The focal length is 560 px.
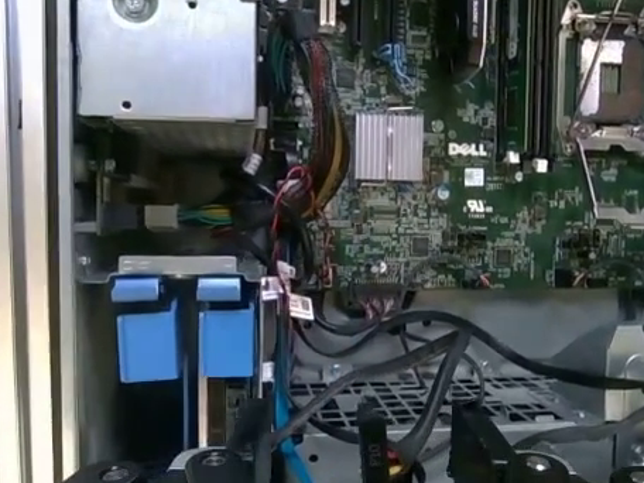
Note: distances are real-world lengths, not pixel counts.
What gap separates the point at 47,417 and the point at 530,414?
0.971ft

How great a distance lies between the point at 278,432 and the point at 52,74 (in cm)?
16.8

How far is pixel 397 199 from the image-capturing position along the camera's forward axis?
36.3 cm

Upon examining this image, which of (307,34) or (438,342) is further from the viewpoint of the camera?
(438,342)

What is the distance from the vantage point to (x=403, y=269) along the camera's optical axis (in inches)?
14.42

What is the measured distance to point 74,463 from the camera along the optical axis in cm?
20.1

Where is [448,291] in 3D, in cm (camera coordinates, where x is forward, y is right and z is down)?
(38.3, 8.6, 3.4)

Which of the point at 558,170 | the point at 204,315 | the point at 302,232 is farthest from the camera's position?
the point at 558,170

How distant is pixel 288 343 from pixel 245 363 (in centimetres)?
7.4

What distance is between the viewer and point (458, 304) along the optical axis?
0.386m

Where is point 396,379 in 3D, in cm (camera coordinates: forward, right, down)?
(37.3, 4.9, 9.2)

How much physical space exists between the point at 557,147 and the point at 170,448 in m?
0.306

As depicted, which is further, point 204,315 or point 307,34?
point 307,34

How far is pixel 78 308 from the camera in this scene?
20.3 centimetres

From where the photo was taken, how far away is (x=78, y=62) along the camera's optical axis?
0.193 meters

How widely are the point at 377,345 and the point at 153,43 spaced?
0.250 m

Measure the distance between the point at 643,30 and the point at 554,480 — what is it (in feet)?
1.244

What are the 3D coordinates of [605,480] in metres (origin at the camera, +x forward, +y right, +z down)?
(0.306, 0.156, 0.132)

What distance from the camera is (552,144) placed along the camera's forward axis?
37.4cm

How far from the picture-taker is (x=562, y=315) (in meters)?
0.399

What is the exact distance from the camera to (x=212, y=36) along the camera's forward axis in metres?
0.200

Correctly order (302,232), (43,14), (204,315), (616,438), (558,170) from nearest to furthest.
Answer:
1. (204,315)
2. (302,232)
3. (616,438)
4. (43,14)
5. (558,170)
